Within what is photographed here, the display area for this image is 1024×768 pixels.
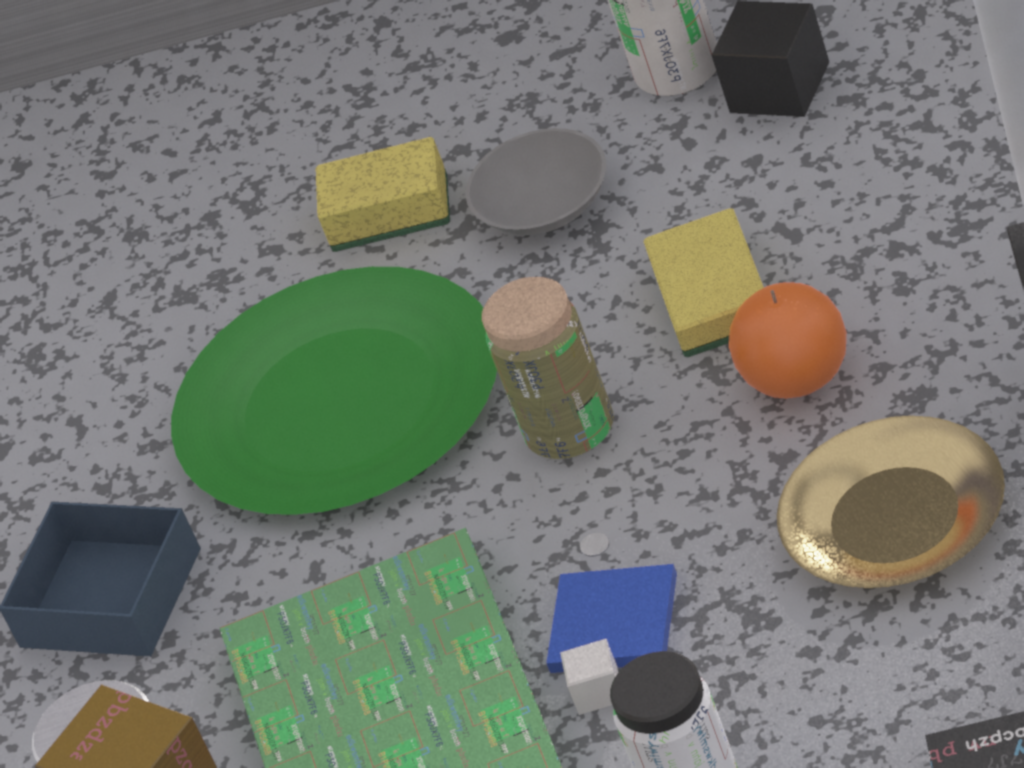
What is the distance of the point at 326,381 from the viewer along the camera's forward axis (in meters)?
2.99

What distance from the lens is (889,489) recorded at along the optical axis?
2766 millimetres

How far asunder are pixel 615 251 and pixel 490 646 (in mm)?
384

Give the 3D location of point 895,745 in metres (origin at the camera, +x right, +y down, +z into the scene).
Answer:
(0.235, 0.221, 2.619)

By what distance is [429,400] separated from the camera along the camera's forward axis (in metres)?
2.94

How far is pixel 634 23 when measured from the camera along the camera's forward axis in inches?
120.33

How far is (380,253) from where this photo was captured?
3.07m

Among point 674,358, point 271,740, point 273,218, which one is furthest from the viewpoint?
point 273,218

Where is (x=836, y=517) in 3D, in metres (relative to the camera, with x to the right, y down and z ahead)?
(0.209, 0.086, 2.762)

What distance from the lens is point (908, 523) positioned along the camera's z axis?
274.1 cm

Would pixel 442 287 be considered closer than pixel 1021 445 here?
No

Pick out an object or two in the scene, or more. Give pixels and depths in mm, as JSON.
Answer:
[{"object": "plate", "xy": [333, 390], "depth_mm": 2978}, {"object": "bowl", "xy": [536, 181], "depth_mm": 3076}]

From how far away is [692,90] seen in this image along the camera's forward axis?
10.188 ft

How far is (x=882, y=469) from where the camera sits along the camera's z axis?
2.78 m

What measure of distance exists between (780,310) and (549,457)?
0.618ft

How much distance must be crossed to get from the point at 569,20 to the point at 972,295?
470mm

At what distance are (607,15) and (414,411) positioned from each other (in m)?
0.41

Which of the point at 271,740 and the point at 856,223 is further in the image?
the point at 856,223
